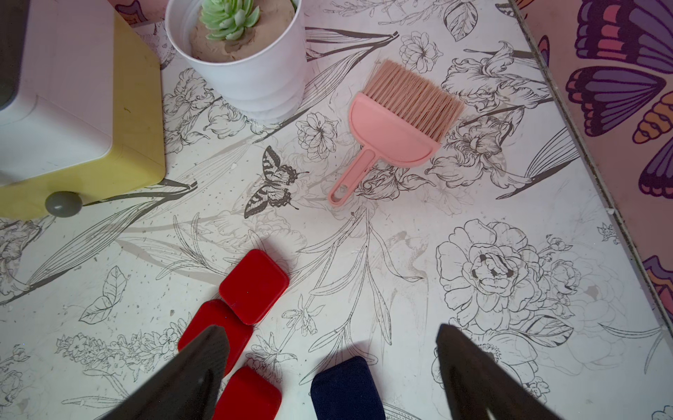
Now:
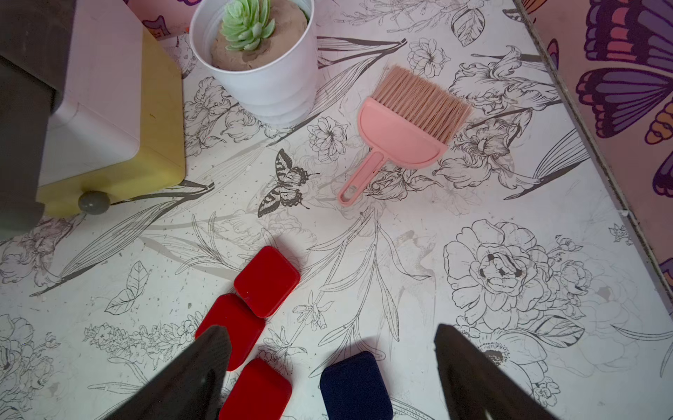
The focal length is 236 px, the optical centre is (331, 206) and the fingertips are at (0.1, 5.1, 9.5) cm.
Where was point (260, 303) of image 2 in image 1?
[247, 309]
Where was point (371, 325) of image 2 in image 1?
[363, 329]
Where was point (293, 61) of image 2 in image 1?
[279, 53]
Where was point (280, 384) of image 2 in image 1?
[269, 392]
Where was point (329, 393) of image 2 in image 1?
[320, 400]
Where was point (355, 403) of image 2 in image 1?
[347, 410]
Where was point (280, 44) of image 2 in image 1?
[266, 34]
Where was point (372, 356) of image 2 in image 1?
[364, 361]
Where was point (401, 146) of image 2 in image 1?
[393, 143]
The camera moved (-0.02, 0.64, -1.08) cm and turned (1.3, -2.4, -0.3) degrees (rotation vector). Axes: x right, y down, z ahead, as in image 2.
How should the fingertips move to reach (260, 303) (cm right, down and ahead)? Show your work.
Match in image 1: (247, 309)
Lens distortion: small
Without the rotation = (247, 309) rotated by (-1.3, 2.4, 0.3) degrees = (257, 314)
Parallax in y = 314 - 303 = 11 px
Pixels from centre = 314 - 206 = 108 px
Depth = (focal length · move down - pixels from centre · move ahead) / parallax = (236 · 0.64 - 108 · (-1.08)) / 11 = (151.04 - (-116.64)) / 11 = 267.68 / 11 = 24.3 cm
Right of the camera ≈ -7.3 cm
Down from the camera ≈ 9.4 cm
Offset = (right, down, depth) - fingertips = (-7.3, 9.4, 24.3) - (0.1, 5.1, 9.5) = (-7.4, 4.3, 14.8) cm
Between the fingers? no
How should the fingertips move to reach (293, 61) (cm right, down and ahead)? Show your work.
Match in image 1: (279, 53)
Lens distortion: small
Without the rotation = (279, 53) rotated by (-1.3, 2.4, 0.3) degrees = (291, 61)
Parallax in x = 291 - 293 = -2 px, too small to triangulate
Depth by eye ≈ 22.7 cm
Right of the camera ≈ -3.6 cm
Down from the camera ≈ -13.0 cm
Offset = (right, down, depth) - fingertips = (-3.6, -13.0, 22.7) - (0.1, 5.1, 9.5) = (-3.7, -18.1, 13.2) cm
Between the fingers? no
